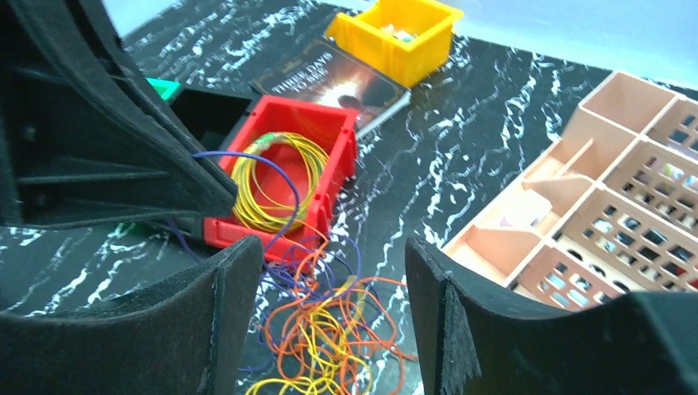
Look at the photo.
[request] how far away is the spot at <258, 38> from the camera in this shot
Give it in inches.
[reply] 25.6 in.
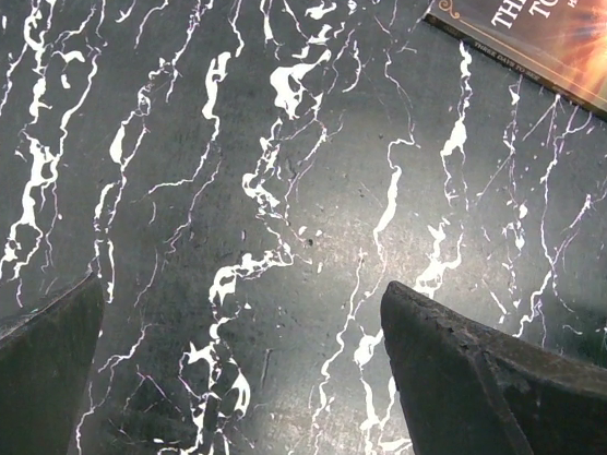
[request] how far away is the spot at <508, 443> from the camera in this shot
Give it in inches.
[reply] 3.2 in.
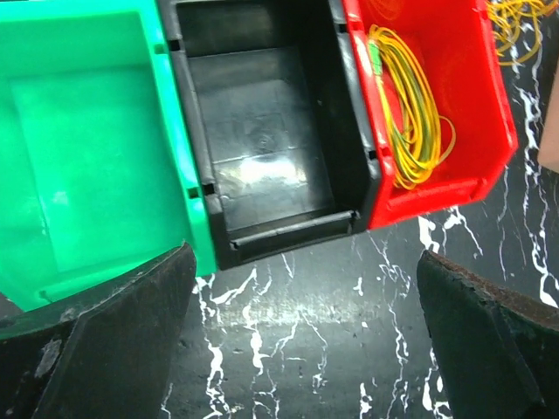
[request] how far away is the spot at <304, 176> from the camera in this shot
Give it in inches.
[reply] 12.8 in.
